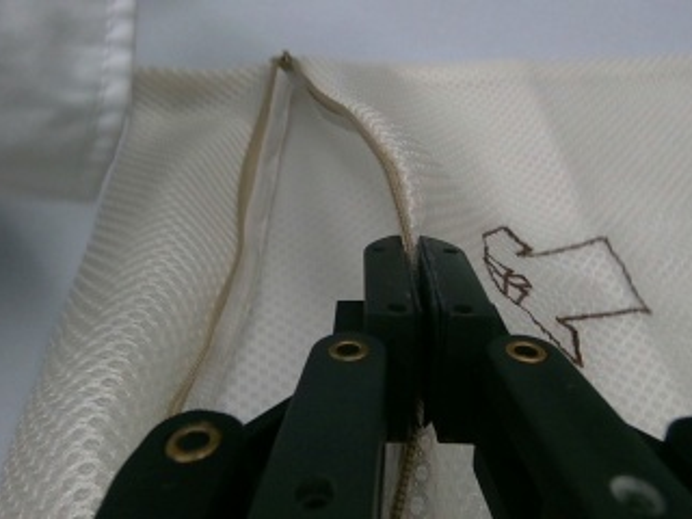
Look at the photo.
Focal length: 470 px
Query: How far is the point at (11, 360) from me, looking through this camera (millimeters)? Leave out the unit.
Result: 155
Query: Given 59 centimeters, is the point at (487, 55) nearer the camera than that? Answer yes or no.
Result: Yes.
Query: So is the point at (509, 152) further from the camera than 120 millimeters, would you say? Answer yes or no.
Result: Yes.
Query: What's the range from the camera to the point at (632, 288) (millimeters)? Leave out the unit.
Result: 165
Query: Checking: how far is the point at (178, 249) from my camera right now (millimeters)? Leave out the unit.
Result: 165
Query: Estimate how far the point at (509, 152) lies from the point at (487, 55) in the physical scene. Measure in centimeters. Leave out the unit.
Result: 8.6
